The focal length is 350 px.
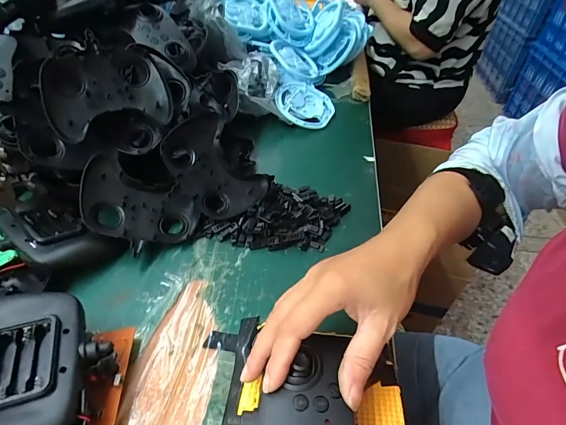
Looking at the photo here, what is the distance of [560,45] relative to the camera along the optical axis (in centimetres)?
193.2

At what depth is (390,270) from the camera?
243 mm

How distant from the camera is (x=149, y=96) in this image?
1.320 feet

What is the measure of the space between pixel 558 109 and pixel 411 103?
832mm

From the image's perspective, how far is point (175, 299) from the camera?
0.337 meters

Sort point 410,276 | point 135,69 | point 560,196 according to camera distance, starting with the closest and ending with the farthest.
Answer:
1. point 410,276
2. point 560,196
3. point 135,69

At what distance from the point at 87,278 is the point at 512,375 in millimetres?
369

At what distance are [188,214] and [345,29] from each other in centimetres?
52.2

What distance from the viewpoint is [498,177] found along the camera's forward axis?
338 millimetres

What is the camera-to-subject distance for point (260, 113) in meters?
0.567

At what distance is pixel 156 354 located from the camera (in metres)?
0.299

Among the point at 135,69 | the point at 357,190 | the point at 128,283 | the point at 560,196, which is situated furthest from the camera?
the point at 357,190

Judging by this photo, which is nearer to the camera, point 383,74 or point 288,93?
point 288,93

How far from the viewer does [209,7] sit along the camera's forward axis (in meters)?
0.531

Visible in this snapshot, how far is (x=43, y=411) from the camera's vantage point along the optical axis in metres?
0.220

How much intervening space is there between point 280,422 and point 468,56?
107.0 cm

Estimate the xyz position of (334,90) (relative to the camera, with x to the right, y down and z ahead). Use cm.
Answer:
(9.8, -23.4, 67.0)

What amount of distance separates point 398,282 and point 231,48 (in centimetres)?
48.1

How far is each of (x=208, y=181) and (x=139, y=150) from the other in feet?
0.283

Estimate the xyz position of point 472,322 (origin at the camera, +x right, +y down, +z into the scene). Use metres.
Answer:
(0.634, 0.368, 1.164)

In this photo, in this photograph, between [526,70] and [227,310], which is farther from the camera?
[526,70]

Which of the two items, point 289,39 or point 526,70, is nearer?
point 289,39

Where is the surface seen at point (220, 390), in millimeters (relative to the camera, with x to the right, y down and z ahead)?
(-50, 141, 276)
